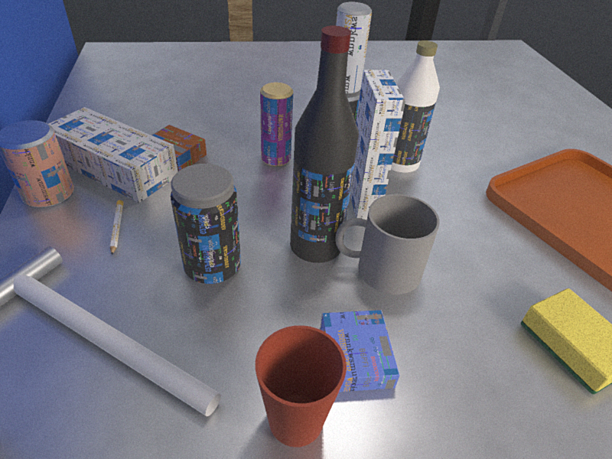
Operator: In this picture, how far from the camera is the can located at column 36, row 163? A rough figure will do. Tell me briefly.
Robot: Depth: 644mm.
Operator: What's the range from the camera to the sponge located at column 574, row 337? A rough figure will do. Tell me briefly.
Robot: Maybe 526mm.
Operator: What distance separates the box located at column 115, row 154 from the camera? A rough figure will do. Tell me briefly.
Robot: Estimated at 702mm.
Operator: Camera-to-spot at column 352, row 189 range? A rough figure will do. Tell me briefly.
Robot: Around 737mm.
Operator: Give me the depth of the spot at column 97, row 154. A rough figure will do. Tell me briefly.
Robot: Somewhere near 699mm.
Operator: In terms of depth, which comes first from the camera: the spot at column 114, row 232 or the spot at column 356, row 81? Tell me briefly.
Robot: Pretty sure it's the spot at column 114, row 232.
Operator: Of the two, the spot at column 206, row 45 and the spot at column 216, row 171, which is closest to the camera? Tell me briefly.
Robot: The spot at column 216, row 171 is the nearer one.
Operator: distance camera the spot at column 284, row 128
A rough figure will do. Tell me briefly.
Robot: About 756mm from the camera.
